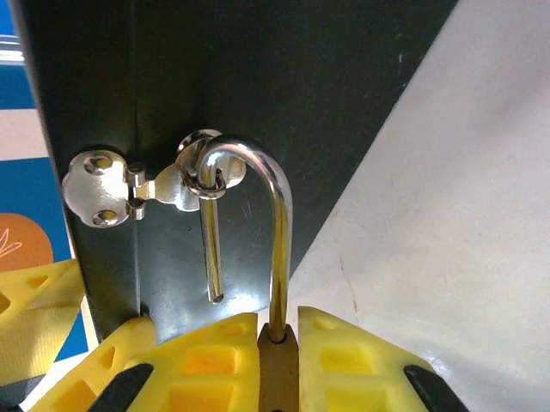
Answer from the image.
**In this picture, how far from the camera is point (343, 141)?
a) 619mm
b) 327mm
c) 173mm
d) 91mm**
d)

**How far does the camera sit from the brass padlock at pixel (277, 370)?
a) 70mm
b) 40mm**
a)

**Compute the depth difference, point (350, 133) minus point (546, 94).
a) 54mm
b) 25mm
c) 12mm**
b)

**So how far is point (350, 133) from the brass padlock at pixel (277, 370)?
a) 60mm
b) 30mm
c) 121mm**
a)

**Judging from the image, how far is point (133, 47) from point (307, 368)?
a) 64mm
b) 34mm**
a)

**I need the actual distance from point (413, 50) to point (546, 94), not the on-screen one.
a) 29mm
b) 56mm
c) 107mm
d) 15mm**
a)

